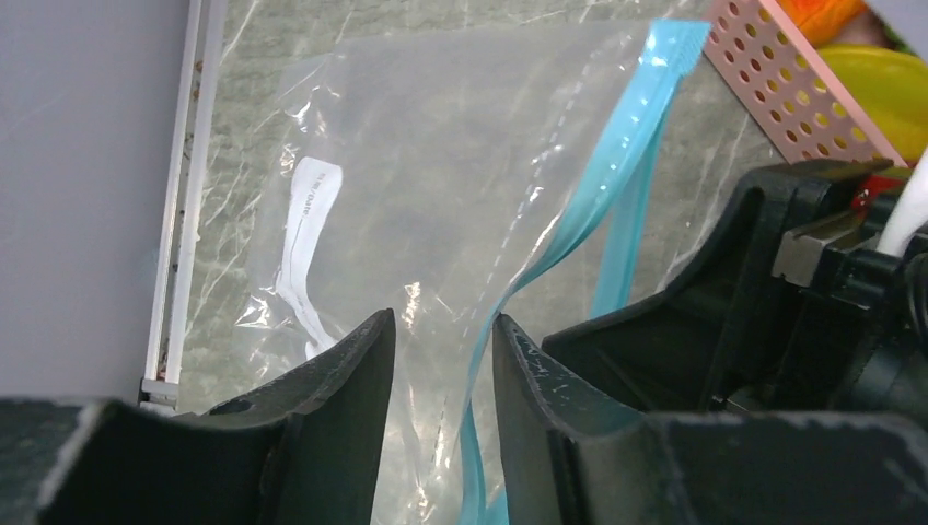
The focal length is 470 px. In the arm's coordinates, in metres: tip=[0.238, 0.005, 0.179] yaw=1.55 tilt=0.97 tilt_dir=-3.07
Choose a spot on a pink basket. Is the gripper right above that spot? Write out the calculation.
Pink basket: pixel (813, 120)
Spot straight below the gripper: (488, 310)
Error right in the picture ~ 0.175 m
Error up in the picture ~ 0.101 m
Picture right, in the arm's axes = (cos(yaw), sin(yaw)) = (cos(1.55), sin(1.55)) = (0.021, 1.000)
Picture up, in the arm's axes = (-sin(yaw), cos(yaw)) = (-1.000, 0.021)
Move = error right * picture right + error up * picture up = 0.175 * (0.021, 1.000) + 0.101 * (-1.000, 0.021) = (-0.097, 0.177) m
Goal = tip + move = (0.238, 0.005) + (-0.097, 0.177) = (0.141, 0.182) m
Length of the move = sqrt((-0.097)**2 + 0.177**2) = 0.202 m
Lined up (within 0.02 m)? 0.202 >= 0.02, so no
